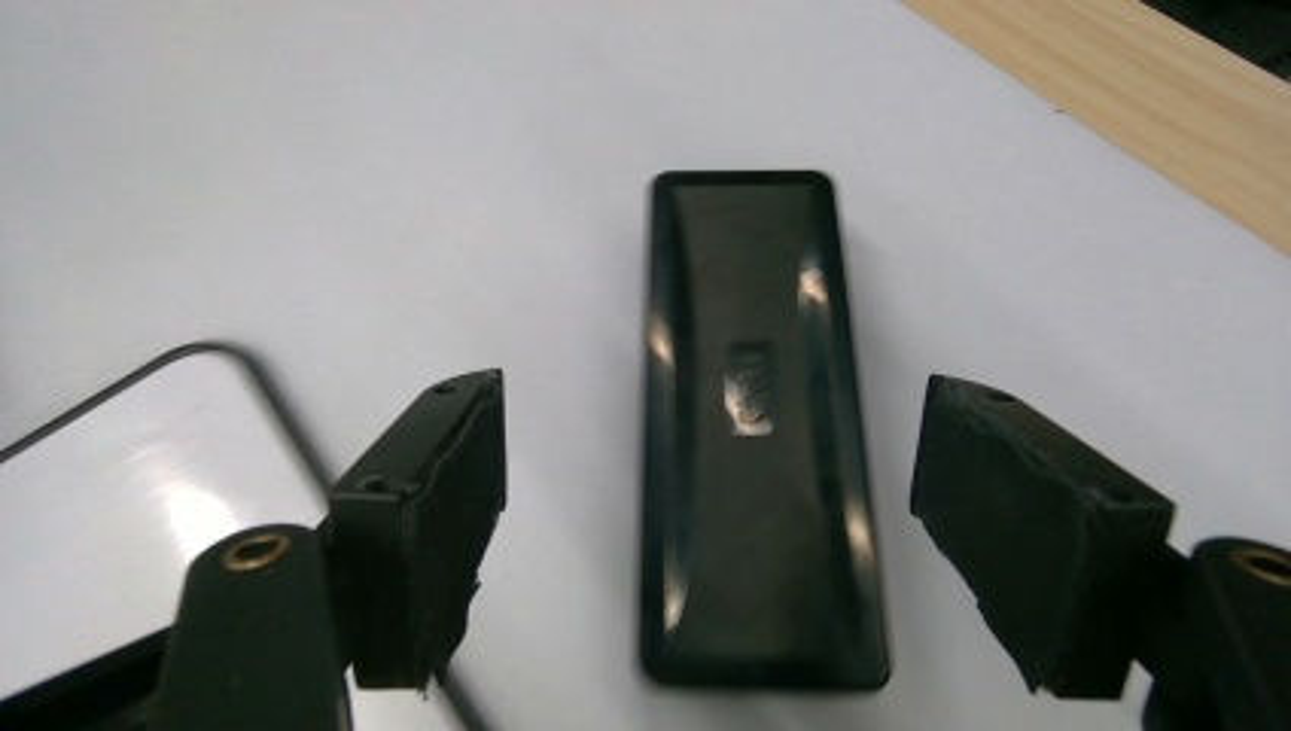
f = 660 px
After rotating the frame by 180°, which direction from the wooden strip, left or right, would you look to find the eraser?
right
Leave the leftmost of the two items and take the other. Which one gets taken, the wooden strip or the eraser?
the wooden strip
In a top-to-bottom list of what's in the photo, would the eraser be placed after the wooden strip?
yes
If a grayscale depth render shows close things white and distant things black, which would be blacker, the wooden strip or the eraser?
the wooden strip
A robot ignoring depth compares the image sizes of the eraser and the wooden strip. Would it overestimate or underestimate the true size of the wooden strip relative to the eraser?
underestimate
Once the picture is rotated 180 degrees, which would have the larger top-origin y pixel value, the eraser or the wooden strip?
the wooden strip
